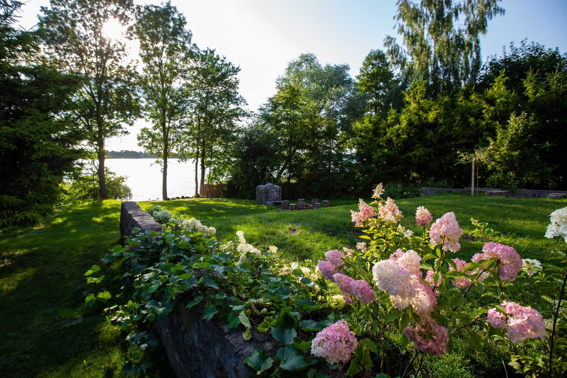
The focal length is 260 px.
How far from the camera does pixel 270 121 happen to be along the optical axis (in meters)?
15.9

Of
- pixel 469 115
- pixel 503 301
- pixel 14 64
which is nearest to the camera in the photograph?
pixel 503 301

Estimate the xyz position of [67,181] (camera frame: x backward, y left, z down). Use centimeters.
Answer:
(-611, 501, -18)

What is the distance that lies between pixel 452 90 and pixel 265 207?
10703 mm

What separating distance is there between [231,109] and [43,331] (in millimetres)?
17981

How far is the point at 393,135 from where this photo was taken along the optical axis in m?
12.7

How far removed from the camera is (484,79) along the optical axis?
41.1 feet

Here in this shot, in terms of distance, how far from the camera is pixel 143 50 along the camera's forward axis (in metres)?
15.6

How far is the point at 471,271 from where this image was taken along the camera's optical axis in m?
1.24

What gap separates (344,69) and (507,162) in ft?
71.1

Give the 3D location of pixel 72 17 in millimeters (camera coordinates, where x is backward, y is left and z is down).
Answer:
(-12391, 9908, -8069)

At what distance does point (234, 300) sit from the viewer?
158 centimetres

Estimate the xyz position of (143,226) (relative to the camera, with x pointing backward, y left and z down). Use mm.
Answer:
(-3705, 1963, 528)

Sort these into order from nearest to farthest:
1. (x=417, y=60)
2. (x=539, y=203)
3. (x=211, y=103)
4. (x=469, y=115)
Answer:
(x=539, y=203)
(x=469, y=115)
(x=417, y=60)
(x=211, y=103)

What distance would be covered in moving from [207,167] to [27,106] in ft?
52.0

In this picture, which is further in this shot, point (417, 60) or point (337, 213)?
point (417, 60)

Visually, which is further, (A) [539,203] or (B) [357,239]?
(A) [539,203]

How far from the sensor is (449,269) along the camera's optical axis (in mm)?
1834

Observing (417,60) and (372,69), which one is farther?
(372,69)

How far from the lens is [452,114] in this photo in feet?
36.7

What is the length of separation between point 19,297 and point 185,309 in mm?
3720

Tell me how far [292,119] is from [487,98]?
9.10 metres

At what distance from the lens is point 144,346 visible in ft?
6.98
